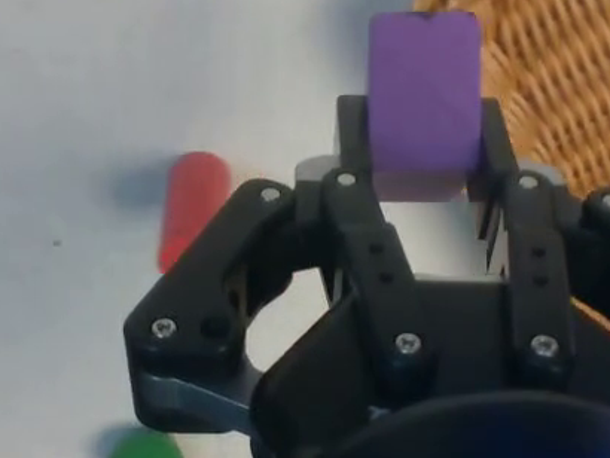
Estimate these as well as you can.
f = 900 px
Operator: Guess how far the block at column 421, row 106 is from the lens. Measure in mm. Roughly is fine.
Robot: 205 millimetres
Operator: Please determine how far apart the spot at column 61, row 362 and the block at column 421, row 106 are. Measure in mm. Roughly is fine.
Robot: 322 millimetres
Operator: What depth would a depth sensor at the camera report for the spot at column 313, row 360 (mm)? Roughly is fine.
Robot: 141 millimetres
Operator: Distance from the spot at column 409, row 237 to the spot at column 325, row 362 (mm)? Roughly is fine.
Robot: 298 millimetres
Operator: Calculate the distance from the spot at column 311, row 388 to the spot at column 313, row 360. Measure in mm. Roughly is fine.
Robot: 6 millimetres
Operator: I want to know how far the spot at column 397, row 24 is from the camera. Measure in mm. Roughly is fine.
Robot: 208 millimetres
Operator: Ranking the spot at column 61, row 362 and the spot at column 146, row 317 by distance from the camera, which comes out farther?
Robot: the spot at column 61, row 362
